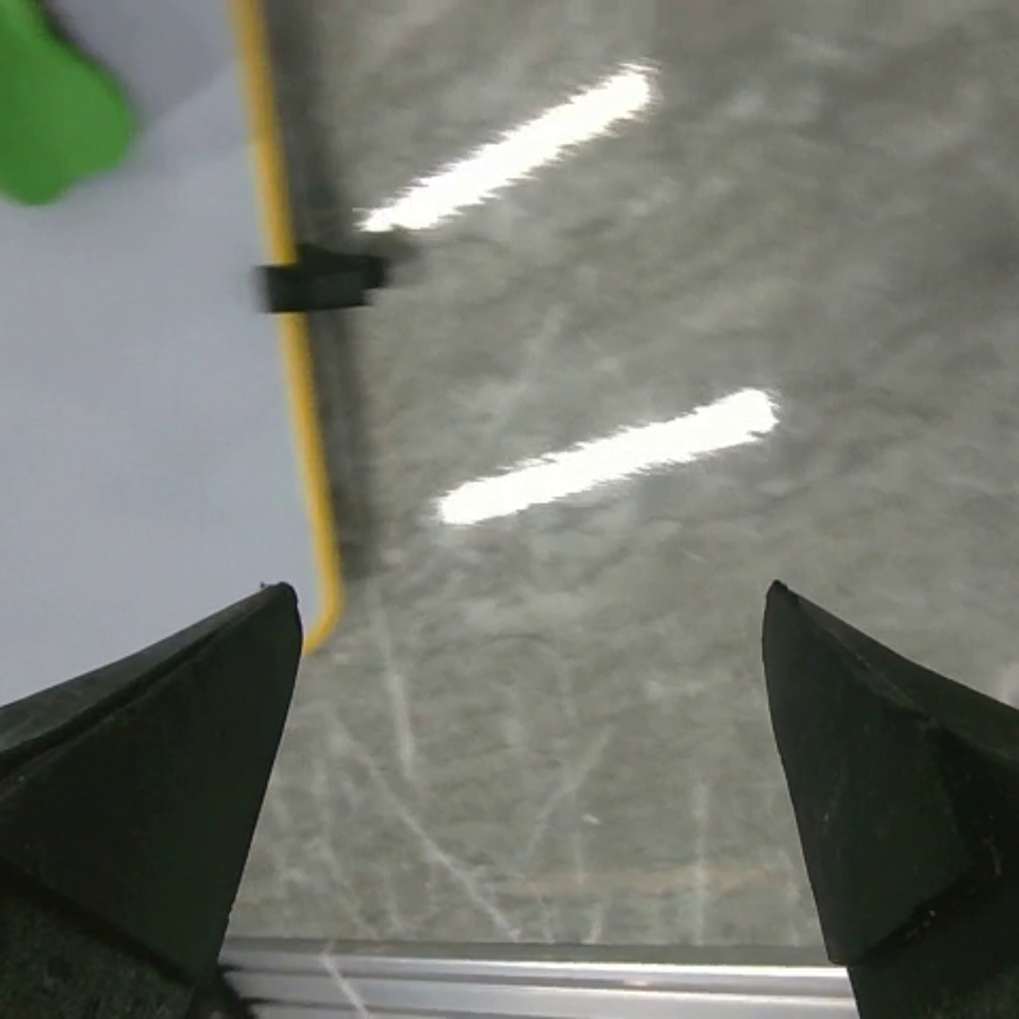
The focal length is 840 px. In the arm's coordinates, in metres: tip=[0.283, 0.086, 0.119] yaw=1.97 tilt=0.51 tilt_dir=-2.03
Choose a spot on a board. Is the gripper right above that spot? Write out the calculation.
Board: at (52, 404)
Going straight down, the gripper lands at: (676, 396)
Error right in the picture ≈ -0.169 m
Error up in the picture ≈ -0.001 m
Picture right, in the arm's axes = (cos(yaw), sin(yaw)) = (cos(1.97), sin(1.97)) = (-0.389, 0.921)
Picture up, in the arm's axes = (-sin(yaw), cos(yaw)) = (-0.921, -0.389)
Move = error right * picture right + error up * picture up = -0.169 * (-0.389, 0.921) + (-0.001) * (-0.921, -0.389) = (0.067, -0.155) m
Target = tip + move = (0.283, 0.086) + (0.067, -0.155) = (0.350, -0.069) m
Length of the move = sqrt(0.067^2 + (-0.155)^2) = 0.169 m
Lined up (within 0.02 m)? 0.169 >= 0.02, so no
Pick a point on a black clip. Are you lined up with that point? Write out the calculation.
Black clip: at (317, 281)
Going straight down, the gripper lands at: (676, 396)
Error right in the picture ≈ -0.099 m
Error up in the picture ≈ 0.031 m
Picture right, in the arm's axes = (cos(yaw), sin(yaw)) = (cos(1.97), sin(1.97)) = (-0.389, 0.921)
Picture up, in the arm's axes = (-sin(yaw), cos(yaw)) = (-0.921, -0.389)
Move = error right * picture right + error up * picture up = -0.099 * (-0.389, 0.921) + 0.031 * (-0.921, -0.389) = (0.010, -0.103) m
Target = tip + move = (0.283, 0.086) + (0.010, -0.103) = (0.293, -0.017) m
Length of the move = sqrt(0.010^2 + (-0.103)^2) = 0.103 m
Lined up (within 0.02 m)? 0.103 >= 0.02, so no
